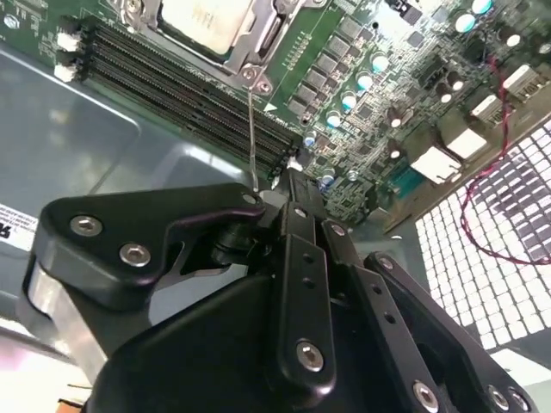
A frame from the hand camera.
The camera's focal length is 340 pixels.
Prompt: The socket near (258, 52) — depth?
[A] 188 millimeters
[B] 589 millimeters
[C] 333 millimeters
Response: A

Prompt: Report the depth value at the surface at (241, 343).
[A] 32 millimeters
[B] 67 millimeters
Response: B

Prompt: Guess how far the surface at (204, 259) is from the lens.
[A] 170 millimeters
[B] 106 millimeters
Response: B

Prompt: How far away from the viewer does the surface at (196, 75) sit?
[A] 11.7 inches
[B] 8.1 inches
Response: B

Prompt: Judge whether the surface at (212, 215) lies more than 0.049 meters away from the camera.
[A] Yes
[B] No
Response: A

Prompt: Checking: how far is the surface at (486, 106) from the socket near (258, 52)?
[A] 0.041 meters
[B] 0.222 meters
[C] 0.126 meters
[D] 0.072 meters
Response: C

